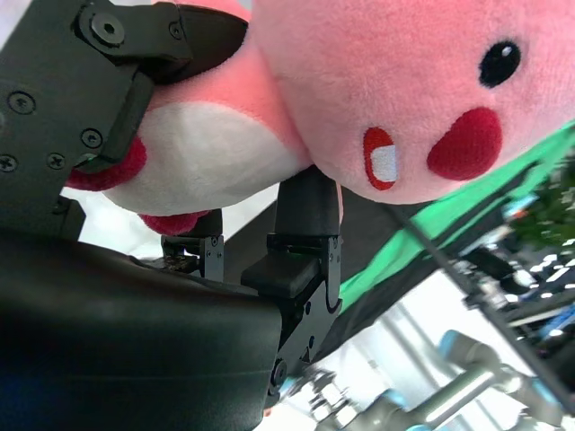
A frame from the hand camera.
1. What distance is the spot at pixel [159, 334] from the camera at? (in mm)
60 mm.
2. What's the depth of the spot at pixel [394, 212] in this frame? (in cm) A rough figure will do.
68 cm.
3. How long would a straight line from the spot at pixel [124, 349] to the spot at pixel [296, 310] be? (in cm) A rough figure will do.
6 cm.
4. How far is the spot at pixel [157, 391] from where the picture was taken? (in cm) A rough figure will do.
6 cm.
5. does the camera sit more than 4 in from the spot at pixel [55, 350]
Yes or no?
No.
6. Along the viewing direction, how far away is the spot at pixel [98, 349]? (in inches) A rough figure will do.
2 in.
